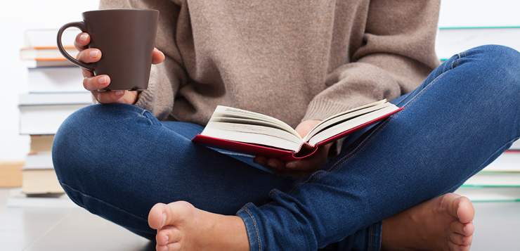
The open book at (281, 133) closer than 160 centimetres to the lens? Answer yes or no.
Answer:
Yes.
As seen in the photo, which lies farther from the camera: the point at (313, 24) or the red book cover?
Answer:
point at (313, 24)
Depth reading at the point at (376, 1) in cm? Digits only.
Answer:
156.8
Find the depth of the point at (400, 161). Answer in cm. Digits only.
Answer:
122.4
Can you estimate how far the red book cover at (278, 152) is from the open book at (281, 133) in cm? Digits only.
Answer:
2.4
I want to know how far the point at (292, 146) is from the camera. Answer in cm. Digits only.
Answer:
112.2
